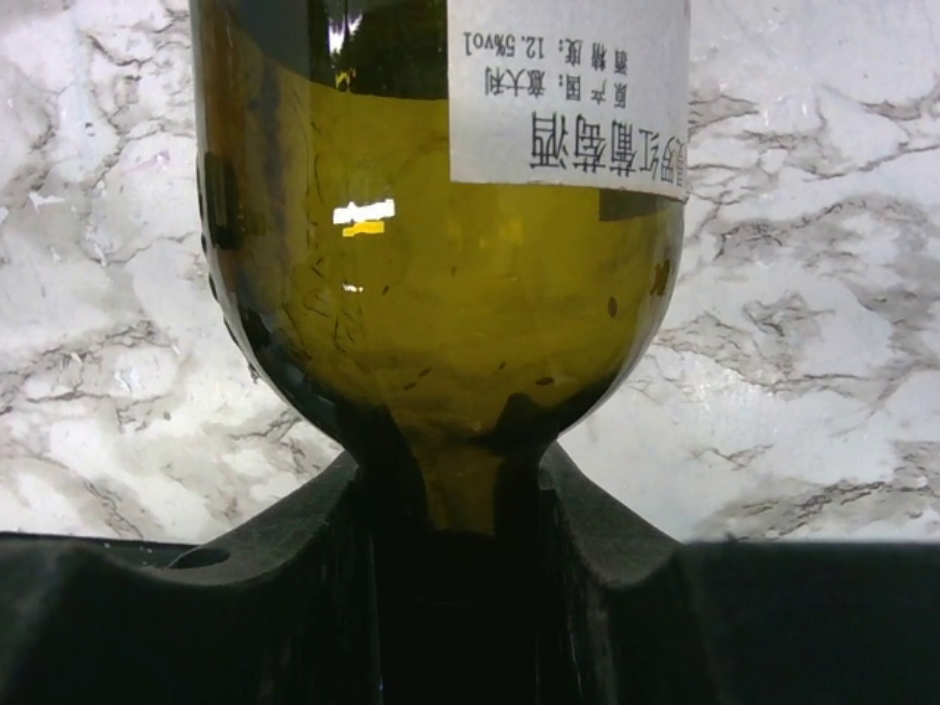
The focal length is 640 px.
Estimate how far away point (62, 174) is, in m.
0.295
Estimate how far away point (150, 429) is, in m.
0.318
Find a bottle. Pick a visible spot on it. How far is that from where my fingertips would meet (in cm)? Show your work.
Where the fingertips would meet: pixel (464, 437), depth ~ 14.9 cm
Bottle: pixel (442, 138), depth ~ 8.0 cm
Forward = object depth - fingertip depth = 8.0 - 14.9 = -6.9 cm
Right of the fingertips ~ 0.0 cm
Down from the fingertips ~ -4.6 cm
Straight-line distance = sqrt(forward**2 + right**2 + down**2) = sqrt((-6.9)**2 + 0.0**2 + (-4.6)**2) = 8.3 cm
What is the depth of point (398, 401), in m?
0.092
